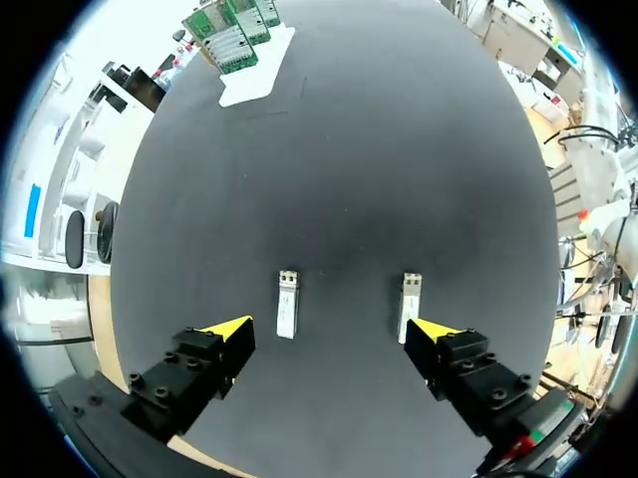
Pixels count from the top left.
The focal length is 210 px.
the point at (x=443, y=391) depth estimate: 2.2in
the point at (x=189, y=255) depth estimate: 7.4in
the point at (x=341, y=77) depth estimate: 7.9in
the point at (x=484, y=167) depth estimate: 6.4in
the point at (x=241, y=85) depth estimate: 8.7in
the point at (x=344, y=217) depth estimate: 6.8in
